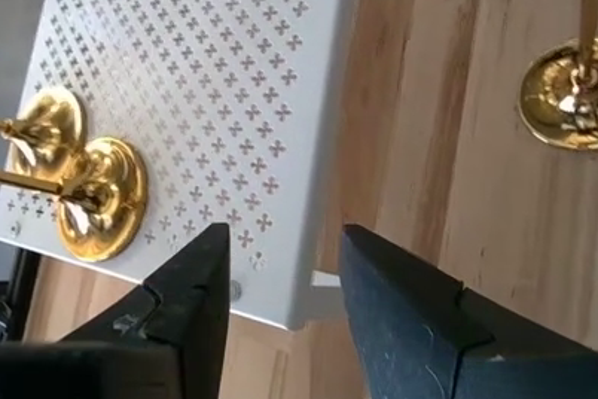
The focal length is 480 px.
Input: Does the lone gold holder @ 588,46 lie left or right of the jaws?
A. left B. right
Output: B
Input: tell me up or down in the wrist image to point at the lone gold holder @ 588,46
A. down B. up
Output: B
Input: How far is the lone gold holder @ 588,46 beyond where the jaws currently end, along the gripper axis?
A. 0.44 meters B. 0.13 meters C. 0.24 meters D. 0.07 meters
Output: B
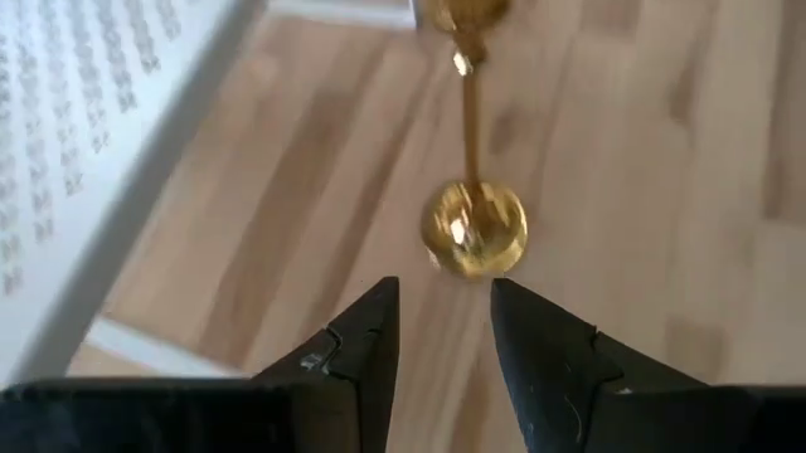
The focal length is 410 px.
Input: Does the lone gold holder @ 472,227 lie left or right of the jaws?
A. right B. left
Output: A
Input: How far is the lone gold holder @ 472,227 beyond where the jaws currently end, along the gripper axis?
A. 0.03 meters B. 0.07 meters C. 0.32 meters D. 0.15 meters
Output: D
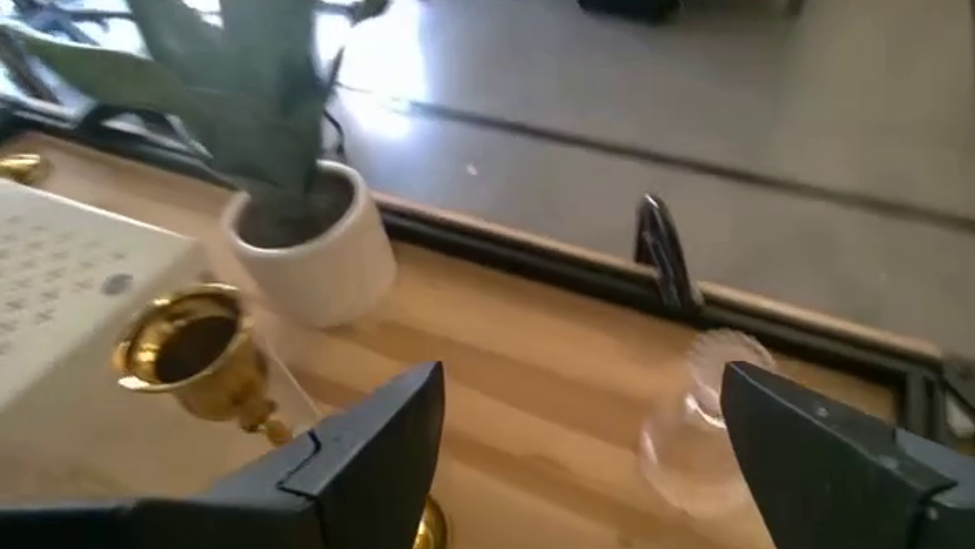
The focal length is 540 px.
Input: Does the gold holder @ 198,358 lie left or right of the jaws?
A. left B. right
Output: A
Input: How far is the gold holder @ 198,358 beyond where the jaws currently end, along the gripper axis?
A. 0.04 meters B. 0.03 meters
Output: B
